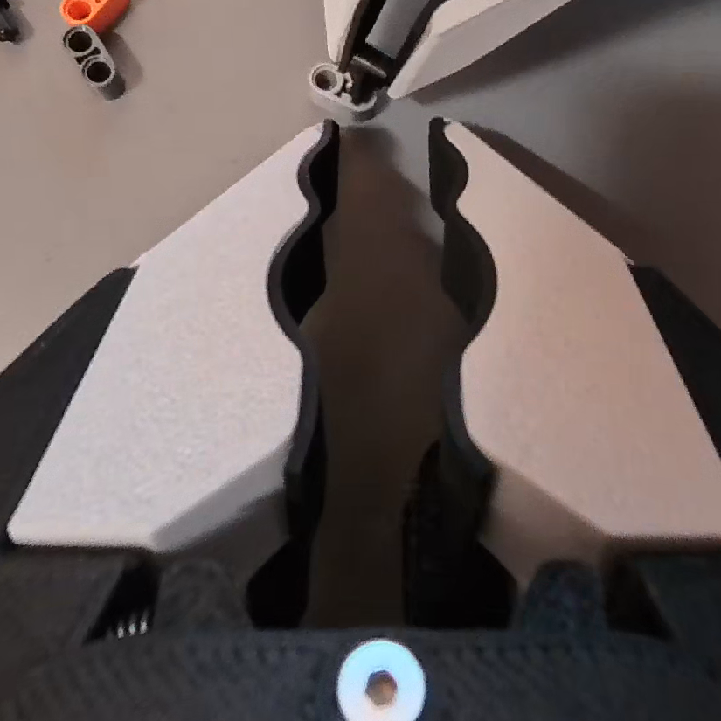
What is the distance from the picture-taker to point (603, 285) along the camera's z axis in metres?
0.09

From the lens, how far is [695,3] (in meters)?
0.16

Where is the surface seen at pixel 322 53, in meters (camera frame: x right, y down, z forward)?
(-0.009, -0.071, 0.150)

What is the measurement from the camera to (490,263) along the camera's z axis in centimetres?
9.4

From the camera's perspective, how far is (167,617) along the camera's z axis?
0.06m

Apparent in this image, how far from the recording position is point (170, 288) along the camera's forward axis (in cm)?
9.2

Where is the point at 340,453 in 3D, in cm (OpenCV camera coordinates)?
(-0.4, 1.6, 15.0)

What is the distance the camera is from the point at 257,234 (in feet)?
0.33

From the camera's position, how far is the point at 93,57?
0.14m

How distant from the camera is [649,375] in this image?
0.08m

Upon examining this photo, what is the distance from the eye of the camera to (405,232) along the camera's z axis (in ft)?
0.49
